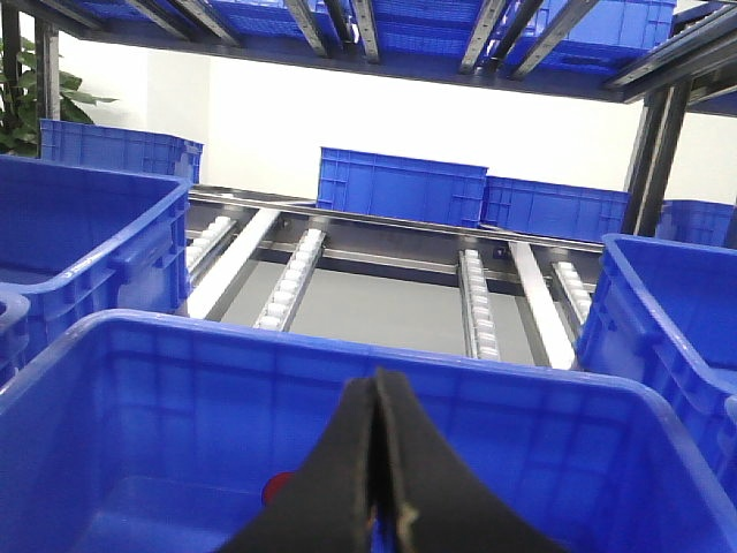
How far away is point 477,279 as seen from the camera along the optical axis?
97.4 cm

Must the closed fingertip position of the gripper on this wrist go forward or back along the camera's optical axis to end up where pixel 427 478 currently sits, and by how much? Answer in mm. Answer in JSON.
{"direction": "back", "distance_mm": 40}

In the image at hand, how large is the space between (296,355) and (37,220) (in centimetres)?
53.6

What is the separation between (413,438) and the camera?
8.7 centimetres

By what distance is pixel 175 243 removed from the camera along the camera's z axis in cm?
70.2

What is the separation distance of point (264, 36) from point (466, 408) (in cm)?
181.2

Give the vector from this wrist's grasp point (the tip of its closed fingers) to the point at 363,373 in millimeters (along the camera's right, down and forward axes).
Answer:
(-4, 51, 310)

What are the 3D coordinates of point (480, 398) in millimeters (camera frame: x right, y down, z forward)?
(87, 101, 428)

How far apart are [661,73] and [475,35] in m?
0.59

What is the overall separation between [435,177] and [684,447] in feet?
3.76

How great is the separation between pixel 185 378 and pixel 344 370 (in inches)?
4.99

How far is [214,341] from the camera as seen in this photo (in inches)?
16.90

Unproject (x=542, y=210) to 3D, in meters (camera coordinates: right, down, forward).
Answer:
(0.564, -0.169, 1.801)

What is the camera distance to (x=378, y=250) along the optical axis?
111.7 centimetres

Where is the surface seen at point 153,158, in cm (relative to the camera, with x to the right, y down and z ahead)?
(-67.3, -33.5, 181.8)

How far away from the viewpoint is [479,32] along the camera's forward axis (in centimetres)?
154.4

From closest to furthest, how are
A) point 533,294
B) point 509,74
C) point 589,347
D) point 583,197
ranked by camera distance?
point 589,347 < point 533,294 < point 583,197 < point 509,74

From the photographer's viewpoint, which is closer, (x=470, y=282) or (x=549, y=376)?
(x=549, y=376)

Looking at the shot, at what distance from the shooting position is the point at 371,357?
0.42 metres

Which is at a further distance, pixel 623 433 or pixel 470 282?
pixel 470 282

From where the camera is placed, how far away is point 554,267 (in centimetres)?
107.2

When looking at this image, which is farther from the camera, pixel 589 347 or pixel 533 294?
pixel 533 294

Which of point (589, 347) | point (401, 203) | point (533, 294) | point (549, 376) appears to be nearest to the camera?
point (549, 376)

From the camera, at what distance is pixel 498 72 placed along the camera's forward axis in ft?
6.45

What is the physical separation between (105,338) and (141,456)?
120 mm

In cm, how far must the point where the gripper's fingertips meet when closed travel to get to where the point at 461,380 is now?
31.9

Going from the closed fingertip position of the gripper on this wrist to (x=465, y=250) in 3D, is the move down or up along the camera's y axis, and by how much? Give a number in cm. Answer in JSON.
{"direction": "up", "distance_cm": 5.7}
